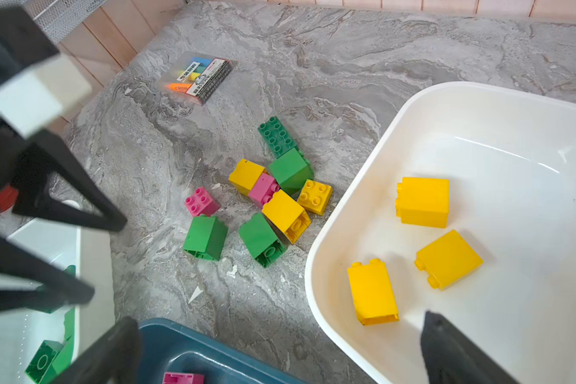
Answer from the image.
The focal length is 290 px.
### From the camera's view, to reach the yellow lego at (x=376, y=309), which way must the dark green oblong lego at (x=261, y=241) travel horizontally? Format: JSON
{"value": "right"}

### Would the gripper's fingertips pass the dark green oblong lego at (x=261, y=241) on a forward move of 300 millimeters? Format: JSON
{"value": true}

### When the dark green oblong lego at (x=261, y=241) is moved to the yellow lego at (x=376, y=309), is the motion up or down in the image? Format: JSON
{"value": "down"}

